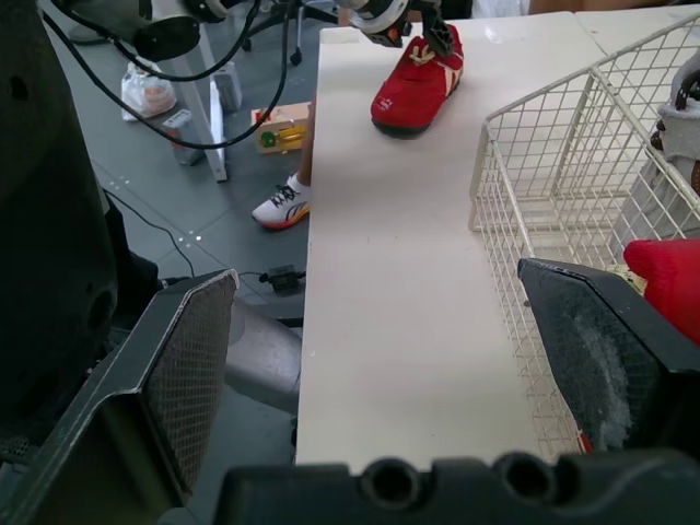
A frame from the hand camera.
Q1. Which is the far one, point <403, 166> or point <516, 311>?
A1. point <403, 166>

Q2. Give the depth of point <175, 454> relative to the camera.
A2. roughly 6.6 cm

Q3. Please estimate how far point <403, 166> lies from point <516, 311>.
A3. roughly 19.5 cm

